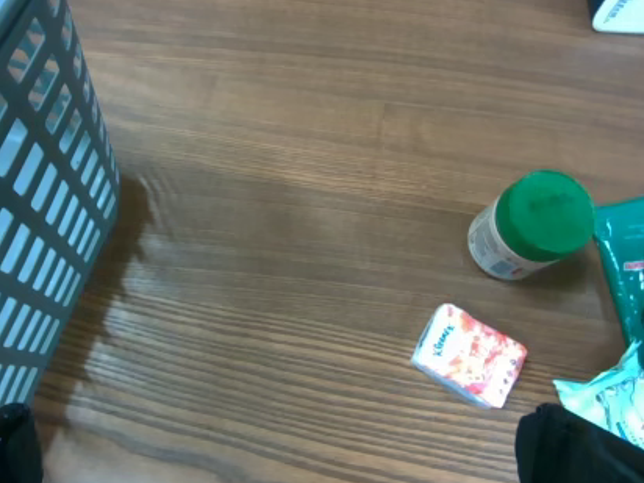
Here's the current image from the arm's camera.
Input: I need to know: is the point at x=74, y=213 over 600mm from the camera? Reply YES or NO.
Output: NO
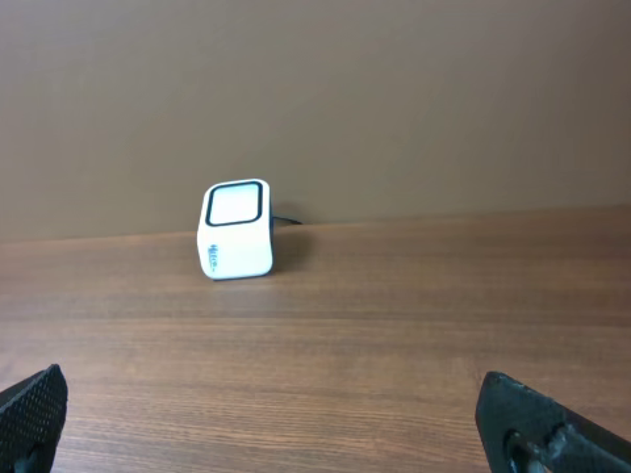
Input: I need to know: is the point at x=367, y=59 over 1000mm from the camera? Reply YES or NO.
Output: NO
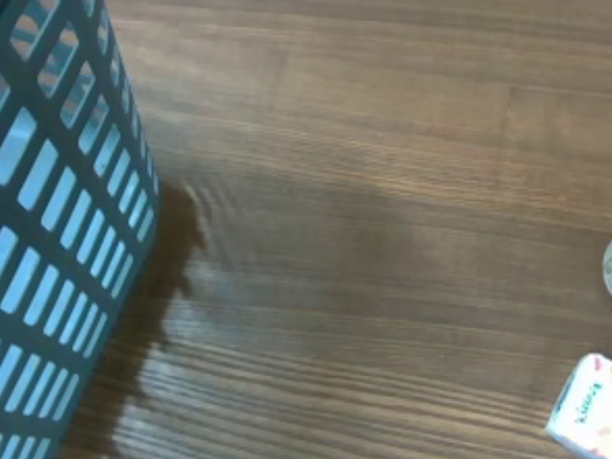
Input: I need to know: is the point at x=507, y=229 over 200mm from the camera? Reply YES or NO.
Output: YES
